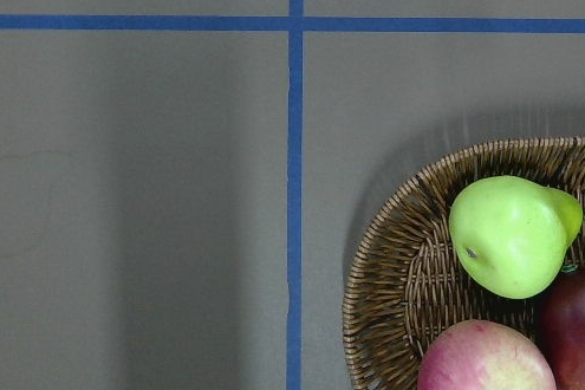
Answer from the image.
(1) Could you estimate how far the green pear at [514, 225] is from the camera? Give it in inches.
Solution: 12.5 in
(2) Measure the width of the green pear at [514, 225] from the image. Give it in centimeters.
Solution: 7.1 cm
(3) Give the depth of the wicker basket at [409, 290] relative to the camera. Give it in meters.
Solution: 0.375 m
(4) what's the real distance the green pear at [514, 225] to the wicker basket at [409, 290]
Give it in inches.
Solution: 3.8 in
